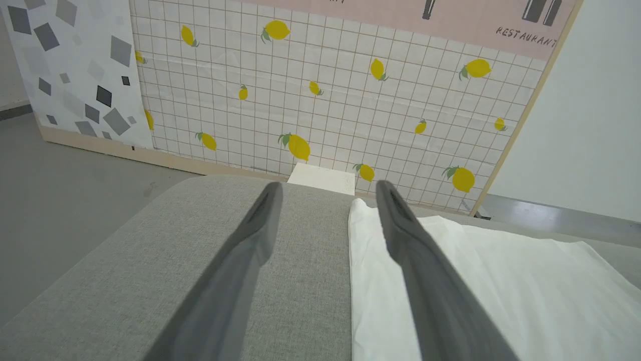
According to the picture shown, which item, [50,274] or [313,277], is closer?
[313,277]

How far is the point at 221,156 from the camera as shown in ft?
3.149

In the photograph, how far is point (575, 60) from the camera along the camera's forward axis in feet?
2.608

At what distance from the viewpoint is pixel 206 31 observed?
2.470 feet

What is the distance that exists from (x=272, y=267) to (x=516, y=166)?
1.152 metres

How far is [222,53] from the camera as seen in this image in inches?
30.63

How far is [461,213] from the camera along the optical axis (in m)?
0.923

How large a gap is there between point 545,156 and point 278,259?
3.941ft

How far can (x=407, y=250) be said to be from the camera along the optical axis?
0.093 m

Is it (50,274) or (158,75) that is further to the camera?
(158,75)

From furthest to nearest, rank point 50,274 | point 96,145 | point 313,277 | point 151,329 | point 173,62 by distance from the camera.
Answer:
point 96,145
point 173,62
point 50,274
point 313,277
point 151,329

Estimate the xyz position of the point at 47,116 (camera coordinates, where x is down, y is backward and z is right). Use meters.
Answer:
(-0.233, -0.984, -1.151)

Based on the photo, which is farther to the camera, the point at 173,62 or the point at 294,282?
the point at 173,62

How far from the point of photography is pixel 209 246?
266 millimetres

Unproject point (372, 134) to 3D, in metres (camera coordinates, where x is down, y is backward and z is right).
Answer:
(-0.127, -0.837, 0.181)

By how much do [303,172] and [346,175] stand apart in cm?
15.5

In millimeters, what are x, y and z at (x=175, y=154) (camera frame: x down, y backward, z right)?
(-67, -989, -583)

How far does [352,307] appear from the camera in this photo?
21.4cm

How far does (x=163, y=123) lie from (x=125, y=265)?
2.771 ft

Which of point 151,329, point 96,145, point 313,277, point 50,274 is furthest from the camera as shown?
point 96,145

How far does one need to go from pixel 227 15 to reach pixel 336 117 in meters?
0.449

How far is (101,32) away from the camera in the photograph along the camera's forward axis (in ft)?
2.588

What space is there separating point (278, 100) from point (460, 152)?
0.639 metres
